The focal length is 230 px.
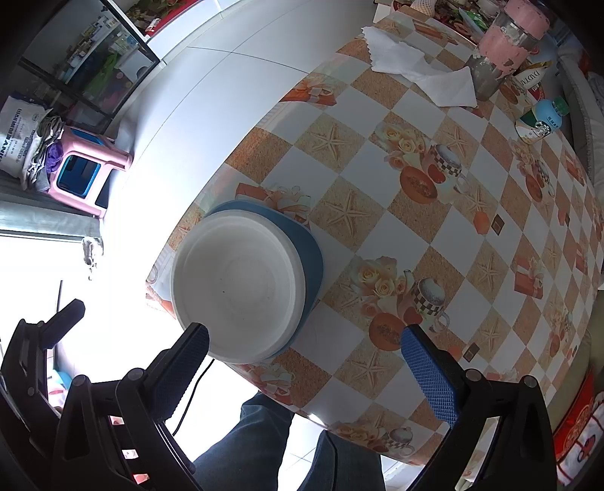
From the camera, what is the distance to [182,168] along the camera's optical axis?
826 mm

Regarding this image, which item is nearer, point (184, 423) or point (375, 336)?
point (375, 336)

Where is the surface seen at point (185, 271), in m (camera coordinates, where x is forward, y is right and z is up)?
(0.188, -0.104, -0.012)

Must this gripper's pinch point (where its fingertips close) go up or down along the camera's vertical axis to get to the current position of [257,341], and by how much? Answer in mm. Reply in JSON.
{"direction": "down", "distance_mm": 35}

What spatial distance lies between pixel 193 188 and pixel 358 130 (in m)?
0.791

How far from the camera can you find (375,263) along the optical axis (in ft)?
0.671

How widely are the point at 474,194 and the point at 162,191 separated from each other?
1030mm

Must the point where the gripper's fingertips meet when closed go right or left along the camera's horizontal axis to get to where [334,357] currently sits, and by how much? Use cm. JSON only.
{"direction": "right", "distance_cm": 2.8}

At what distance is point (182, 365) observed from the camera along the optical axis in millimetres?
76

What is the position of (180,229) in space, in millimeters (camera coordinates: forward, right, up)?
(222, -130, 30)

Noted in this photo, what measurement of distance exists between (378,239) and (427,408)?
19.6 cm

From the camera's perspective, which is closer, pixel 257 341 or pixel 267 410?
pixel 257 341

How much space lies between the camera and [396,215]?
0.667 feet

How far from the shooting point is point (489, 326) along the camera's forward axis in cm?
18.7

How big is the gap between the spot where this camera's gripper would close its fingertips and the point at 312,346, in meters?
0.092

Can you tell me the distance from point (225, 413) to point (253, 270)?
942 mm

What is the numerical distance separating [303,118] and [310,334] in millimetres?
215

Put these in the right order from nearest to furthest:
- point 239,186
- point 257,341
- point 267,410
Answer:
point 257,341 < point 239,186 < point 267,410

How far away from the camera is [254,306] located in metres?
0.204

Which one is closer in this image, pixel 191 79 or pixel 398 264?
pixel 398 264

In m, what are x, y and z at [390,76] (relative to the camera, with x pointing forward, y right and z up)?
(0.203, 0.104, 0.217)

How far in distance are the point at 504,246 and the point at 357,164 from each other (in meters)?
0.188

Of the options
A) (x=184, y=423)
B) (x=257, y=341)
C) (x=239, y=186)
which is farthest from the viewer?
(x=184, y=423)

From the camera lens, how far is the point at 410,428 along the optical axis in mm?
193

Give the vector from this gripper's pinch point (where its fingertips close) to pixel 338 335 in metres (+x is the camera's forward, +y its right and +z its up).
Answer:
(0.077, 0.031, -0.035)

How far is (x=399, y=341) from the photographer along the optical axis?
0.657 ft

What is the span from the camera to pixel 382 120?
205 millimetres
